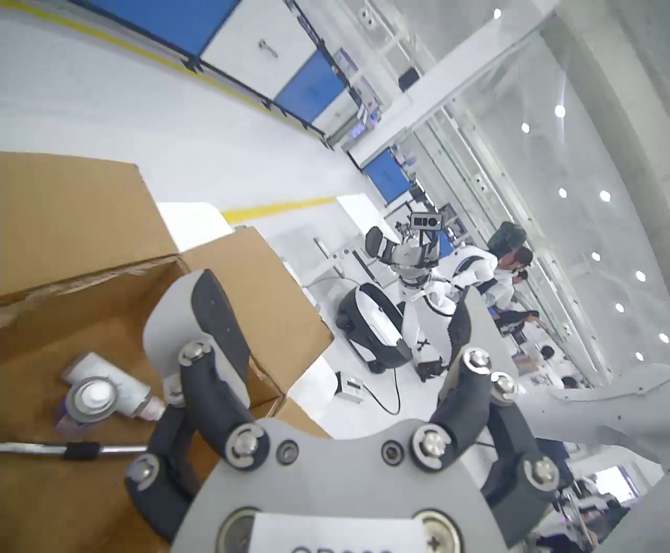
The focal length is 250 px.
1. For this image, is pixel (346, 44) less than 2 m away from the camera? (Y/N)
N
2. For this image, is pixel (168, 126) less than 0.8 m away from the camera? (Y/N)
N
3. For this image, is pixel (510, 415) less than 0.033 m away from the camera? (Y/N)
N
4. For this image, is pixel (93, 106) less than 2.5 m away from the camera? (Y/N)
Y
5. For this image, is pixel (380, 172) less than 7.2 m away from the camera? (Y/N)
Y
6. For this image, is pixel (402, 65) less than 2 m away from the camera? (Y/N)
N
